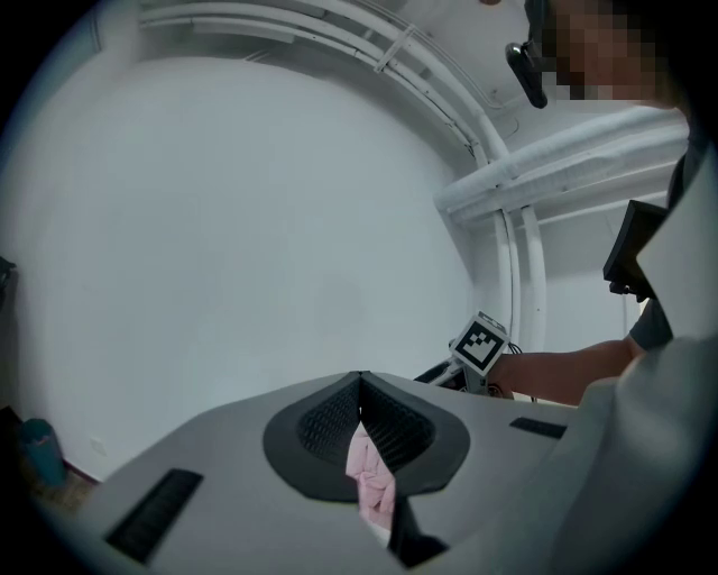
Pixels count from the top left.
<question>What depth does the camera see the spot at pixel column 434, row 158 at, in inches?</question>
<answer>About 44.5 inches.</answer>
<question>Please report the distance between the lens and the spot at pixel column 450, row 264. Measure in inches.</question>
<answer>Roughly 40.6 inches.</answer>
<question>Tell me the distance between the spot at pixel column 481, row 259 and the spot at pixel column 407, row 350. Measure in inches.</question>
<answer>My estimate is 39.6 inches.</answer>
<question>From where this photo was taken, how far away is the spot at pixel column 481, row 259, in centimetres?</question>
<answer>Somewhere near 118.1 centimetres.</answer>
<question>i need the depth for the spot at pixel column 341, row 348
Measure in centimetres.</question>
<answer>61.2 centimetres, roughly.</answer>
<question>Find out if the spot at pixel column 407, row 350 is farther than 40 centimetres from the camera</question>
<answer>Yep</answer>
